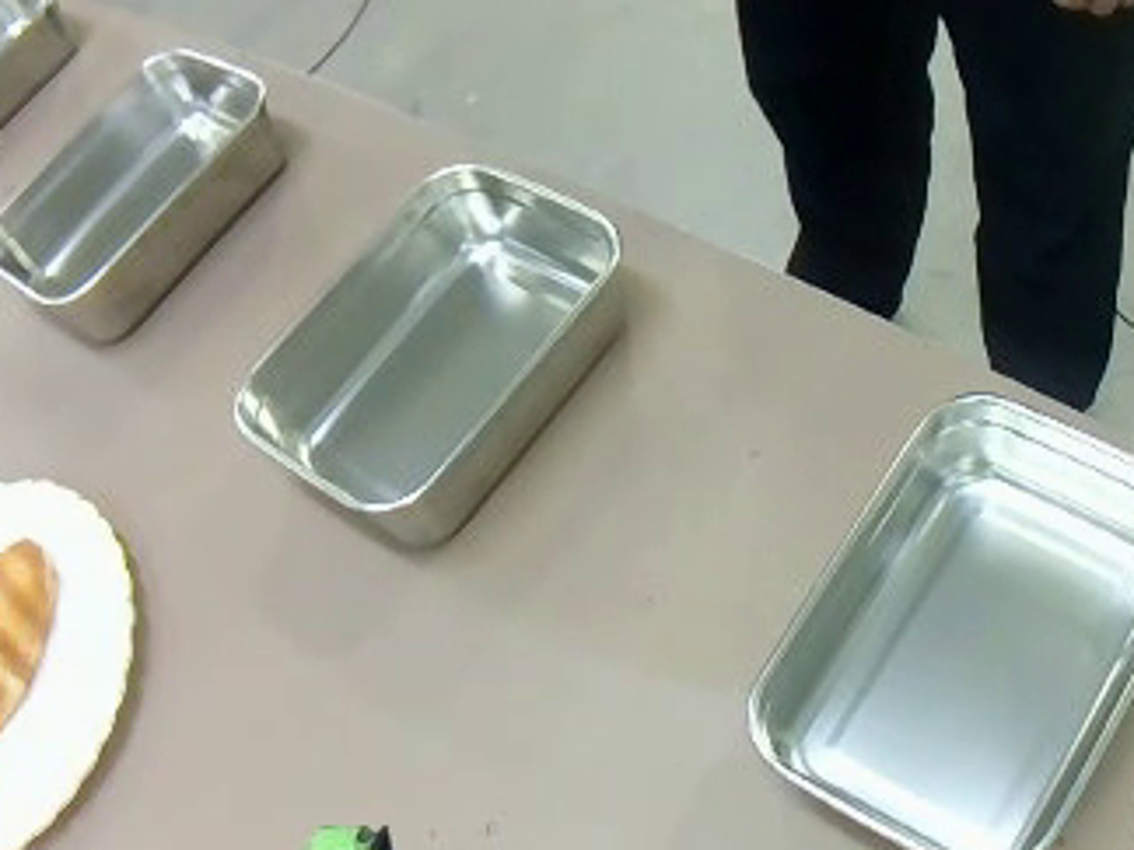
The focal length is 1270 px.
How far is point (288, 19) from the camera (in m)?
2.215
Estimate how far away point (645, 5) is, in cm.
206.4
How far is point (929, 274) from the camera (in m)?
1.725
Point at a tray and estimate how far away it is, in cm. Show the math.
Pixel: (953, 676)
Edges: (838, 554), (1125, 707)
Size in the image = sqrt((1125 - 838)**2 + (707 - 554)**2) = 325 px
Physical size ~ 13.2 cm
Depth = focal length * physical size / size in the image = 1270 * 13.2 / 325 = 51.6 cm
